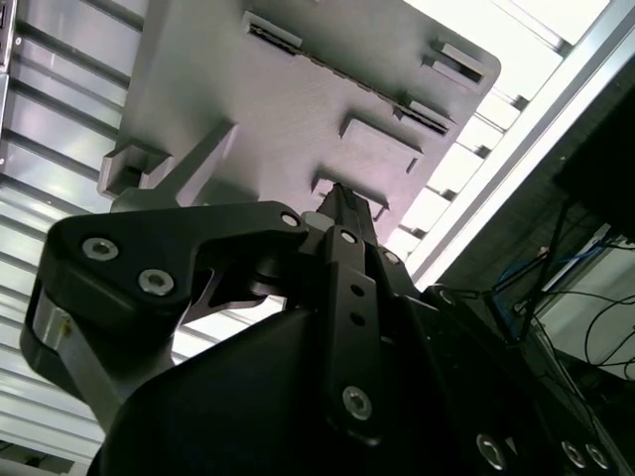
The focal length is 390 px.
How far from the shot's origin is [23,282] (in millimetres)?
356

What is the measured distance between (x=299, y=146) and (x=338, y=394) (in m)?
0.233

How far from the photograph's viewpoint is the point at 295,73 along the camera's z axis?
256mm

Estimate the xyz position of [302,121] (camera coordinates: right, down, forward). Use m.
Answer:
(-0.010, -0.079, 0.271)

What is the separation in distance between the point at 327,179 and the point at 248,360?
231 mm

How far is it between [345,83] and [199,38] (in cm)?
9.7

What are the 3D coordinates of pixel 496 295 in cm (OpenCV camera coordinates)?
(57.5, 19.0, 124.7)

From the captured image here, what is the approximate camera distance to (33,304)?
0.081 m

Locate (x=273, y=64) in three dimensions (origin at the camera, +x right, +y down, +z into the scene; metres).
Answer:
(-0.028, -0.111, 0.254)

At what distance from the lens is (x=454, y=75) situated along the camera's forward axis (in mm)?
235

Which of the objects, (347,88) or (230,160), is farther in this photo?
(230,160)

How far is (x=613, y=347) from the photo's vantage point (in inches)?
51.82

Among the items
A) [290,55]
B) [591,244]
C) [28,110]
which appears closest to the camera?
[290,55]

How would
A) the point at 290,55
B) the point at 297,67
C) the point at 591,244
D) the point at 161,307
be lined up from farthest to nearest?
the point at 591,244 > the point at 297,67 > the point at 290,55 > the point at 161,307

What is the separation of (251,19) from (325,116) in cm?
7.7

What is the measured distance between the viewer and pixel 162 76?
259 millimetres

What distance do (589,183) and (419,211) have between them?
1007 mm

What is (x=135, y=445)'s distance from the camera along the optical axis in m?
0.052

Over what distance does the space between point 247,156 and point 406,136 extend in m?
0.114

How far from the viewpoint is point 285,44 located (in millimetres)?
224

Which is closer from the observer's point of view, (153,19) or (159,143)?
(153,19)

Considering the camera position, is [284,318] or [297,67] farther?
[297,67]

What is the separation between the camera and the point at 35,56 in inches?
10.28
